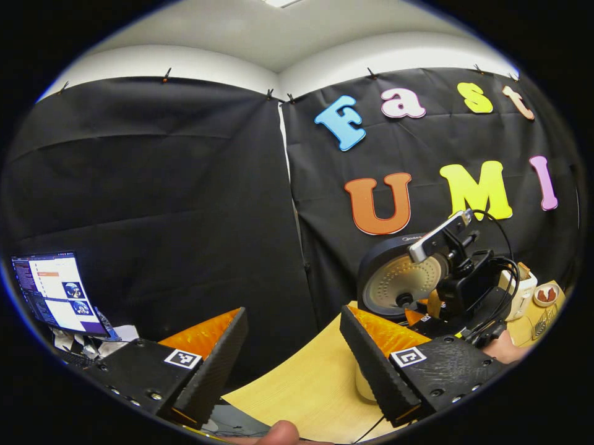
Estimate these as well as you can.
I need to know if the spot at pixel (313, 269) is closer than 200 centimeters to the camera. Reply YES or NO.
YES
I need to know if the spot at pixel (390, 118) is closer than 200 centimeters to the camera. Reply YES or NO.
YES
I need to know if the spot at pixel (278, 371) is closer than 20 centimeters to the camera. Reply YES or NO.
NO
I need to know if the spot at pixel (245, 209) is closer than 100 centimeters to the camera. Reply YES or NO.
YES
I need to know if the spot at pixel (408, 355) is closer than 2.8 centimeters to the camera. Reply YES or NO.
NO
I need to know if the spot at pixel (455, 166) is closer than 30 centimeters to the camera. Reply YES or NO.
NO
